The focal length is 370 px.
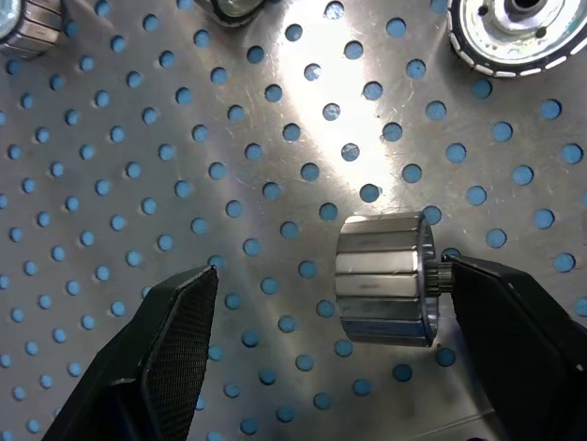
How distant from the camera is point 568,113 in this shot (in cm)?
12.5

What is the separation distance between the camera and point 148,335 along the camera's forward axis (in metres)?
0.07

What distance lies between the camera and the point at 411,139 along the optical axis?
13.9cm

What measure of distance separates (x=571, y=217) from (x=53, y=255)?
0.23 metres

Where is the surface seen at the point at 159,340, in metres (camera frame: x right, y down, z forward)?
(-0.025, 0.022, 0.068)

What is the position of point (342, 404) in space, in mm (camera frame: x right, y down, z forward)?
(20, 76, 150)

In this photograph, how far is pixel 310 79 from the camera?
14.6cm

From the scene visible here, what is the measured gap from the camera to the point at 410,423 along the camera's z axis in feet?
0.47

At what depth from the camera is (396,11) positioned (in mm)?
137

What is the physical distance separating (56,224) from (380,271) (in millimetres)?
165

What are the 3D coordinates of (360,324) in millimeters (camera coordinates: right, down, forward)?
(18, 29, 101)

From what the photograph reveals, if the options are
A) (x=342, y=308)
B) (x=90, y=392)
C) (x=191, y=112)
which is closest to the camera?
(x=90, y=392)

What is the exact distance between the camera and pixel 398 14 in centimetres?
13.7

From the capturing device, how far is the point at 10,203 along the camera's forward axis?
18.6 cm

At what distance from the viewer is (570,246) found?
0.13 meters

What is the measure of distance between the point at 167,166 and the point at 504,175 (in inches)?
5.39

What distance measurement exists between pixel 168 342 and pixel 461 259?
0.07 m

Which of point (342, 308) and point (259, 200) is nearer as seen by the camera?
point (342, 308)

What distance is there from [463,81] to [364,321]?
0.313 ft

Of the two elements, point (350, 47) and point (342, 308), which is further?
point (350, 47)

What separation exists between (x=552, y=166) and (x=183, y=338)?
0.13m

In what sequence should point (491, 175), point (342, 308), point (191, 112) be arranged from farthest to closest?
point (191, 112), point (491, 175), point (342, 308)
